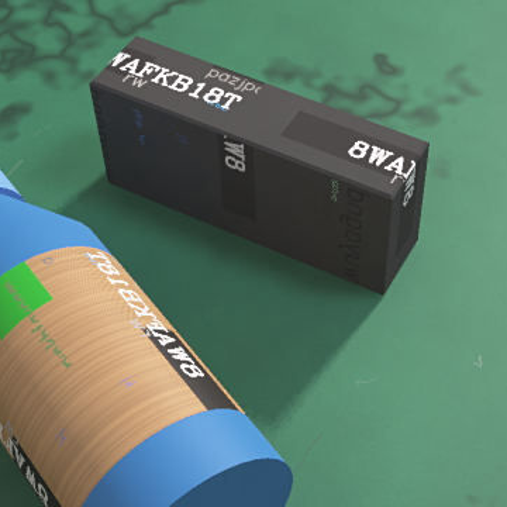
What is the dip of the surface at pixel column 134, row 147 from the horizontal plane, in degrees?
90
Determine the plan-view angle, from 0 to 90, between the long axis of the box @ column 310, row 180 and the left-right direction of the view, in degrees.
30
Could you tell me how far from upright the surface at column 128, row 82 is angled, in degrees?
90
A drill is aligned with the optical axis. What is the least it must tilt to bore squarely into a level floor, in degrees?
40
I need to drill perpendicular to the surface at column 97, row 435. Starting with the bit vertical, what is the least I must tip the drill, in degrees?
24
